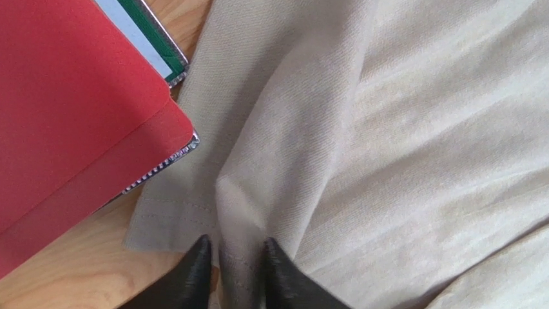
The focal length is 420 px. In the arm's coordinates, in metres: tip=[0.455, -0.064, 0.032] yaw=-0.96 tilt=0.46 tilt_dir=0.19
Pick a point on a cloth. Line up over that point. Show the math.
Cloth: at (412, 99)
Where the gripper would land: (236, 245)
Offset right in the image ≈ 0.073 m
Offset up in the image ≈ 0.044 m
Image right, in the arm's axes = (cos(yaw), sin(yaw)) = (cos(-0.96), sin(-0.96)) = (0.574, -0.819)
Image up, in the arm's axes = (-sin(yaw), cos(yaw)) = (0.819, 0.574)
Move = offset right × image right + offset up × image up = 0.073 × (0.574, -0.819) + 0.044 × (0.819, 0.574) = (0.078, -0.035) m
New position = tip + move = (0.455, -0.064) + (0.078, -0.035) = (0.533, -0.099) m
Length of the move = √(0.078² + (-0.035)²) = 0.085 m
Already lined up (within 0.02 m)? 0.085 ≥ 0.02, so no
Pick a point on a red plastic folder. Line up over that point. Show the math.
Red plastic folder: at (2, 115)
Where the gripper would land: (236, 245)
Offset right in the image ≈ -0.059 m
Offset up in the image ≈ 0.057 m
Image right, in the arm's axes = (cos(yaw), sin(yaw)) = (cos(-0.96), sin(-0.96)) = (0.574, -0.819)
Image up, in the arm's axes = (-sin(yaw), cos(yaw)) = (0.819, 0.574)
Move = offset right × image right + offset up × image up = -0.059 × (0.574, -0.819) + 0.057 × (0.819, 0.574) = (0.013, 0.081) m
New position = tip + move = (0.455, -0.064) + (0.013, 0.081) = (0.468, 0.017) m
Length of the move = √(0.013² + 0.081²) = 0.082 m
Already lined up (within 0.02 m)? 0.082 ≥ 0.02, so no
